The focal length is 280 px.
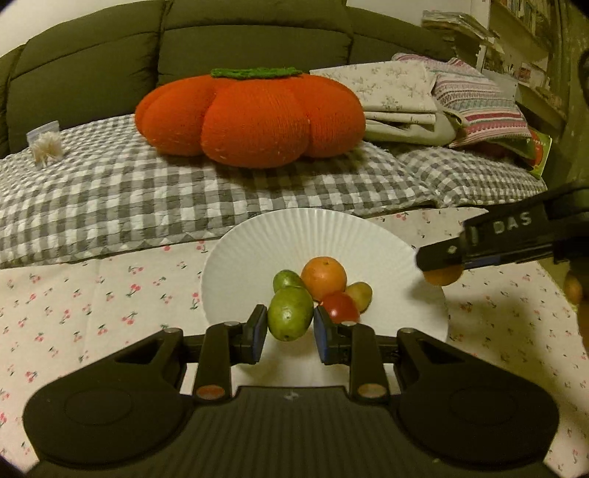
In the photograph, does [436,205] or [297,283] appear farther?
[436,205]

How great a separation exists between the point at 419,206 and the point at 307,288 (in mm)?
254

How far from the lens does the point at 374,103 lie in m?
0.50

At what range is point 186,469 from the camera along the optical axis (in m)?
0.04

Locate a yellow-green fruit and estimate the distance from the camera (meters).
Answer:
(361,294), 0.232 meters

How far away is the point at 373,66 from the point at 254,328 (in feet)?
2.32

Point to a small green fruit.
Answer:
[285, 279]

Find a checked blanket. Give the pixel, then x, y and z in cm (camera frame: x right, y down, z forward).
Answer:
(110, 191), at (-22.2, -6.8, 27.8)

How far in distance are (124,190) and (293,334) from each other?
27.4cm

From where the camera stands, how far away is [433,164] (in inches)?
18.74

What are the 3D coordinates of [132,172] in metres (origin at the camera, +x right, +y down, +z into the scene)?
(-0.203, -0.095, 0.301)

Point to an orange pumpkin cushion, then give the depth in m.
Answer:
(250, 117), 0.277 m

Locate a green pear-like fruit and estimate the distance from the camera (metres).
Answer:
[289, 313], 0.145 metres

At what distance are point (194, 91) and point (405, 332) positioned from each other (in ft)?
1.13

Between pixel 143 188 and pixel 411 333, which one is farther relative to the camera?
pixel 143 188

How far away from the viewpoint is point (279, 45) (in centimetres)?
64.3

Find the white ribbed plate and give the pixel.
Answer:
[257,242]

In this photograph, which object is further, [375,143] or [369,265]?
[375,143]

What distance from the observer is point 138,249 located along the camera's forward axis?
0.28 meters

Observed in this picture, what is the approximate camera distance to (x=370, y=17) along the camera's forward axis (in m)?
0.68

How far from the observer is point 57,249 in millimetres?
244

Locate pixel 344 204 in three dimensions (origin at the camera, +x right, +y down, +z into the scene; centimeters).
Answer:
(6.9, -5.6, 34.8)

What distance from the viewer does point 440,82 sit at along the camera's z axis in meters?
0.52
